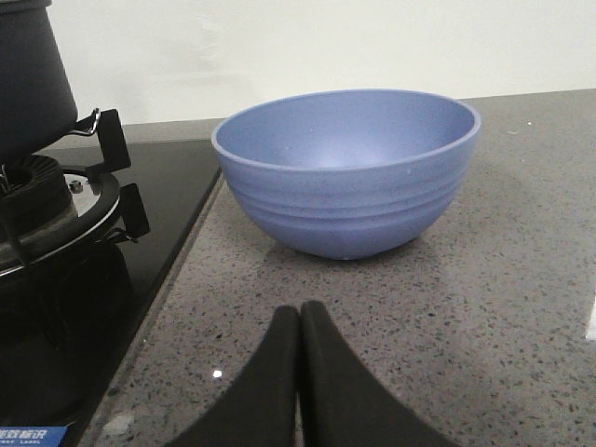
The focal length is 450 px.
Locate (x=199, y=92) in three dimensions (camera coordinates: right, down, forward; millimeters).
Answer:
(-127, -151, 570)

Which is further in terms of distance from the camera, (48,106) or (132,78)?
(132,78)

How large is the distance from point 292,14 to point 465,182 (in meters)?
0.31

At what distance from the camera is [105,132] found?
365 millimetres

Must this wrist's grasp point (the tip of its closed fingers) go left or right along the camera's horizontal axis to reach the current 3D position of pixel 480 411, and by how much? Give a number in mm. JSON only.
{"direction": "right", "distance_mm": 65}

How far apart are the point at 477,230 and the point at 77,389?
0.758ft

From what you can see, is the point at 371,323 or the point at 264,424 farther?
the point at 371,323

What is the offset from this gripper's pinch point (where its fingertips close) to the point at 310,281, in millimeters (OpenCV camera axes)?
(4, 6, 134)

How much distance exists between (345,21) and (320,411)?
0.54 m

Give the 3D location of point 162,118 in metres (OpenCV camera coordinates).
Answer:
(-0.177, -0.121, 0.583)

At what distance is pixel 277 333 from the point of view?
0.313 ft

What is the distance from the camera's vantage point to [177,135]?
1.721ft

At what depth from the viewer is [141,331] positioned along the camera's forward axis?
225mm

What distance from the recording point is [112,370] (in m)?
0.20

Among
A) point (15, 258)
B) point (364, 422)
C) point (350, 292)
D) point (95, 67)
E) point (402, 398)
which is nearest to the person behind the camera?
point (364, 422)

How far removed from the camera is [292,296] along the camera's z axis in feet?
0.79

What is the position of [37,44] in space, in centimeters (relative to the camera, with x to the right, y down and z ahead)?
(-16.1, -10.3, 28.0)

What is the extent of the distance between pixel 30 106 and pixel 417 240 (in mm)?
247

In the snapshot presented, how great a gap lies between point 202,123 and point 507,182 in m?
0.36

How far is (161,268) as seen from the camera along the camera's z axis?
0.882 ft

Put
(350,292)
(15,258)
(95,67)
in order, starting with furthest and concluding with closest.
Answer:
(95,67)
(15,258)
(350,292)

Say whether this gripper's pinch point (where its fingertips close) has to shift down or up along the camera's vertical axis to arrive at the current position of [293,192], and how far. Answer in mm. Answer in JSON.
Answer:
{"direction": "up", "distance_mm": 42}

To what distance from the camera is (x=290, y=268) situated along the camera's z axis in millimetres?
264

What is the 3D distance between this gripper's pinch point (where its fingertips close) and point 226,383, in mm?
90

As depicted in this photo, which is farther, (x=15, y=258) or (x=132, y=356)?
(x=15, y=258)

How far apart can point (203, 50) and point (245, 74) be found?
0.06m

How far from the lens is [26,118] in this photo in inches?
10.83
